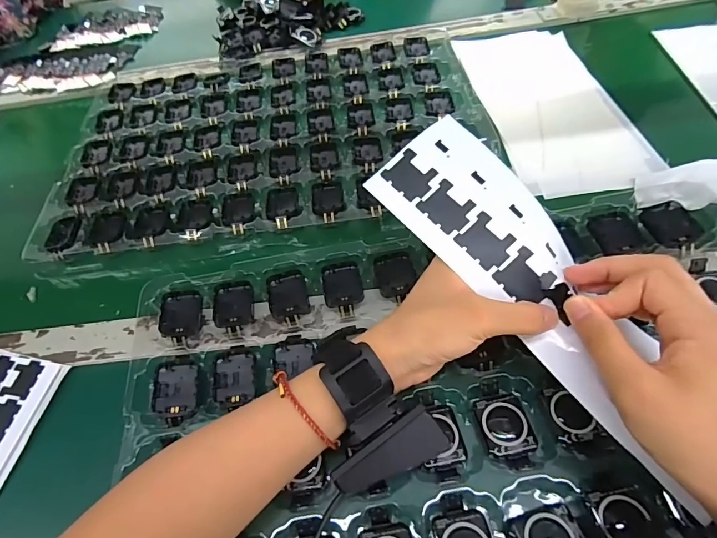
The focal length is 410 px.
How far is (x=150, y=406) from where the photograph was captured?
297 millimetres

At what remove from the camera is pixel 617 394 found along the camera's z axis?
218mm

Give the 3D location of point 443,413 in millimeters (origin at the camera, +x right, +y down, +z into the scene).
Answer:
(58, 100, 290)

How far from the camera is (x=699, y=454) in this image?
0.657 ft

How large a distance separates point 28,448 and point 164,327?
0.132 metres

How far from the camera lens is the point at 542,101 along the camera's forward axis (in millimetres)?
494

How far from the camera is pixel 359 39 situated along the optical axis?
60.1cm

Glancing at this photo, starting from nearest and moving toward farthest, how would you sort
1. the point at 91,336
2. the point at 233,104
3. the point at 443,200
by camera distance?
the point at 443,200 → the point at 91,336 → the point at 233,104

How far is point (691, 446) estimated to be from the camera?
0.659ft

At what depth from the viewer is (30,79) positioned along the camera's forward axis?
1.958ft

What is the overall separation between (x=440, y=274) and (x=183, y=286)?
0.222 metres

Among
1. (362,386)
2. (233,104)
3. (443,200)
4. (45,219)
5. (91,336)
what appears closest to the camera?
(362,386)

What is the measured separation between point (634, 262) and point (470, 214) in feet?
0.312

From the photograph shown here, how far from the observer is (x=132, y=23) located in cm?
67.2

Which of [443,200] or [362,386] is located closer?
[362,386]

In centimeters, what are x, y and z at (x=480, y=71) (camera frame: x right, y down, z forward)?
(15.6, -25.4, 54.2)

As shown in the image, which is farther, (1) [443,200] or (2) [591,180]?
(2) [591,180]

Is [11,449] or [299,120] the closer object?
[11,449]

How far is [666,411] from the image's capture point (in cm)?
20.4

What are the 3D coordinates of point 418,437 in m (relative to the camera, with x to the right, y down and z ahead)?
(0.035, 0.101, 0.251)

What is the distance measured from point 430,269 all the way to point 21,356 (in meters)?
0.355

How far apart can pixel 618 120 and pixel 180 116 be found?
0.512m

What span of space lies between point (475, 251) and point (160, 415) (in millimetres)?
249
